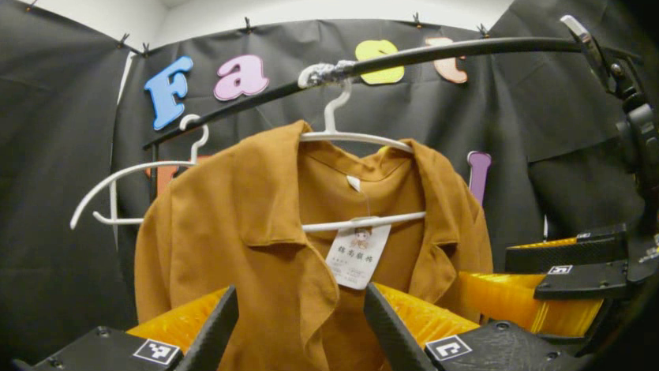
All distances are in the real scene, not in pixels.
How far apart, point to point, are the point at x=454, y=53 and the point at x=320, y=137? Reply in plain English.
As the crow flies, the point at x=454, y=53 to the point at x=320, y=137 is 0.160 m.
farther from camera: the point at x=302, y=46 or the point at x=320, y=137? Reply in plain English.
Depth comparison of the point at x=302, y=46 and the point at x=320, y=137: the farther is the point at x=302, y=46.
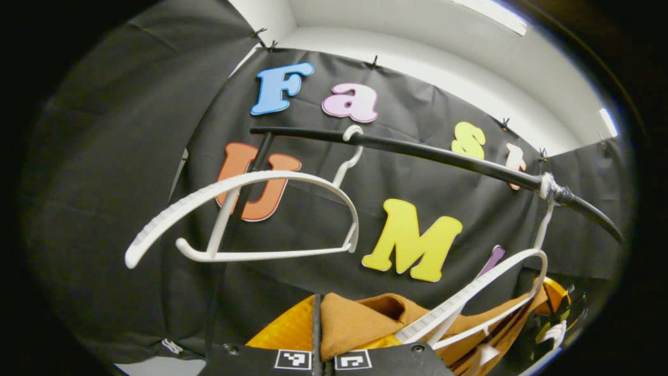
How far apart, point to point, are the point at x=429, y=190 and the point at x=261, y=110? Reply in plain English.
As the crow flies, the point at x=429, y=190 to the point at x=261, y=110 is 0.727 m.
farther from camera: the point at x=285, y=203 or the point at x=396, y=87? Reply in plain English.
Depth comparison of the point at x=285, y=203 and the point at x=396, y=87: the farther is the point at x=396, y=87.
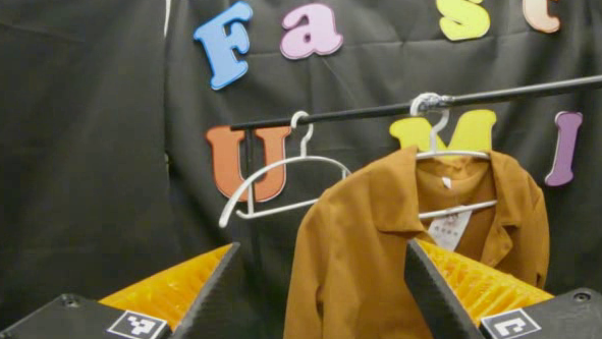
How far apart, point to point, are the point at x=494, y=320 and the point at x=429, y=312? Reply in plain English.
As the crow flies, the point at x=494, y=320 to the point at x=429, y=312 is 0.046 m.
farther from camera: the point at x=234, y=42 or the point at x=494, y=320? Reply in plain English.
Depth comparison of the point at x=234, y=42 and the point at x=494, y=320: the farther is the point at x=234, y=42.
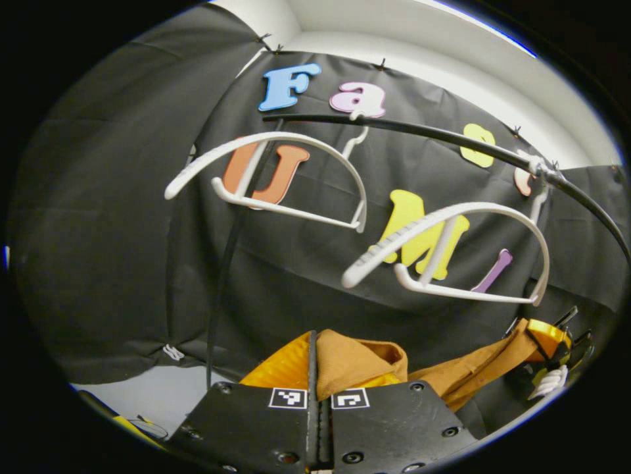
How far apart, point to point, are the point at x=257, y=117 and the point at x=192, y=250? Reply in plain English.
As the crow flies, the point at x=257, y=117 to the point at x=192, y=250 is 0.665 m.
